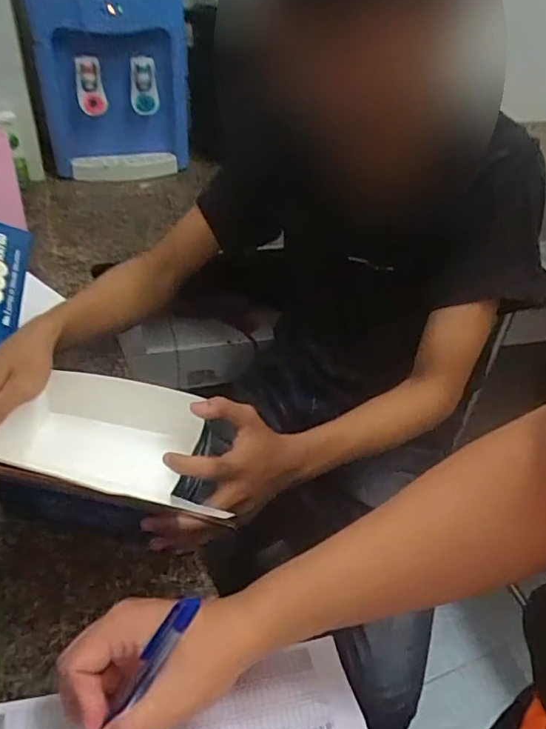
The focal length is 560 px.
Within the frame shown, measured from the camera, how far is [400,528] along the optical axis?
395 mm

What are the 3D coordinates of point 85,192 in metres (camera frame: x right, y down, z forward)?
(-0.367, -0.332, 1.125)

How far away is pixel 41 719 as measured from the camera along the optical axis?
38.6 centimetres

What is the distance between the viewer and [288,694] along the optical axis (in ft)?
1.368

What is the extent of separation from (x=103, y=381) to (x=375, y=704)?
0.546 m

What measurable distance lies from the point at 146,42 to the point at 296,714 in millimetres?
1123

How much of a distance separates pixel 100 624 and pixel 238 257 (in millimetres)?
804

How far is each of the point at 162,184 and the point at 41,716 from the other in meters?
1.011

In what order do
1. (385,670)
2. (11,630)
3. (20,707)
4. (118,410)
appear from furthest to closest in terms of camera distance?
(385,670)
(118,410)
(11,630)
(20,707)

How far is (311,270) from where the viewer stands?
1173 mm

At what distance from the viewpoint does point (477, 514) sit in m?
0.387

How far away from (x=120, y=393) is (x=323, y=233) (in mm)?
646

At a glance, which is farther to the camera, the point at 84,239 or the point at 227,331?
the point at 227,331

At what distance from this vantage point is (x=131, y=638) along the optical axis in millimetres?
351

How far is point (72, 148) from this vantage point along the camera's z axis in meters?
1.164

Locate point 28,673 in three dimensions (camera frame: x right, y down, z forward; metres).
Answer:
(-0.191, 0.241, 0.422)

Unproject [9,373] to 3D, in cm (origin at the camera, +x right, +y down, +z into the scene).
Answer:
(-24.7, 0.9, 52.4)

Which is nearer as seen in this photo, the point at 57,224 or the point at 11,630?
the point at 11,630

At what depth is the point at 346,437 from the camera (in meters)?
0.631

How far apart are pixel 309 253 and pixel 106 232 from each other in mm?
387

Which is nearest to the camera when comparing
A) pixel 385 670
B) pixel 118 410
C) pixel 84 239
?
pixel 118 410

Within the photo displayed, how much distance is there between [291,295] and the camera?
121.9 centimetres
